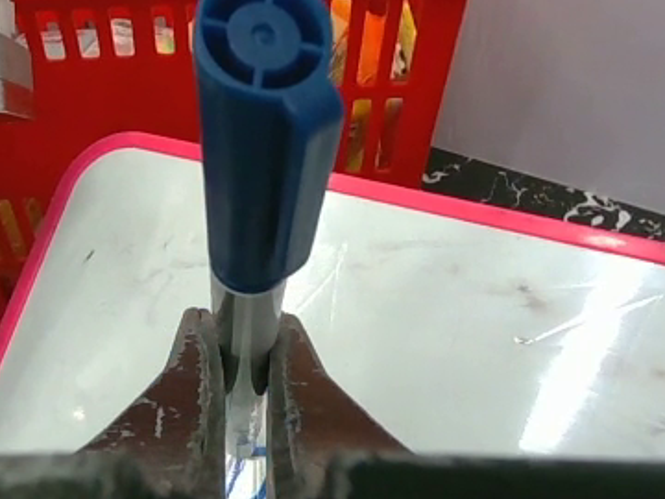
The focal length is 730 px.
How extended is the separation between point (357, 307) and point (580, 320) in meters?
0.06

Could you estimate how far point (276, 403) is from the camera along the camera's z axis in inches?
4.25

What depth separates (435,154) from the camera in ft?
2.06

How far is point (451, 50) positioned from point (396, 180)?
0.244 ft

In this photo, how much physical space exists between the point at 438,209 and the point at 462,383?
0.05 metres

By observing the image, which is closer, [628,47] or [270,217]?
[270,217]

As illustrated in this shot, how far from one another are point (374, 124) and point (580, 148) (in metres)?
0.27

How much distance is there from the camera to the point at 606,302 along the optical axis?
19.8 cm

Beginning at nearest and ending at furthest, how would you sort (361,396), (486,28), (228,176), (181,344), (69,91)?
(228,176)
(181,344)
(361,396)
(69,91)
(486,28)

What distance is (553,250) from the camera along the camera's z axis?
0.21 meters

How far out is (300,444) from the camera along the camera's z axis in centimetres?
8.4

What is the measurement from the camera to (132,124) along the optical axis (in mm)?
338

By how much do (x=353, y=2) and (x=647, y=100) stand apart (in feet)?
0.99

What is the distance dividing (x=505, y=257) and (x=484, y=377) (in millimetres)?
34

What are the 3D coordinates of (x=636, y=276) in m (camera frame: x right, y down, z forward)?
(0.080, 0.007, 0.199)

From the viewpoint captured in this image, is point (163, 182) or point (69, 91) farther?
point (69, 91)

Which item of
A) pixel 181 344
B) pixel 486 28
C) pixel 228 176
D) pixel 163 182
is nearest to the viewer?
pixel 228 176

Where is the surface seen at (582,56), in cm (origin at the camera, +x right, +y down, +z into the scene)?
(17.8, -13.8, 53.4)

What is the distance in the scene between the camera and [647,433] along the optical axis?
185mm

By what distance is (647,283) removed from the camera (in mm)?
198

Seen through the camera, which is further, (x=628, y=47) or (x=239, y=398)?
(x=628, y=47)

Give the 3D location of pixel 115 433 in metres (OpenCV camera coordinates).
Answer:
(-0.027, 0.023, 0.088)

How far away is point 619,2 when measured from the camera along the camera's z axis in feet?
1.65
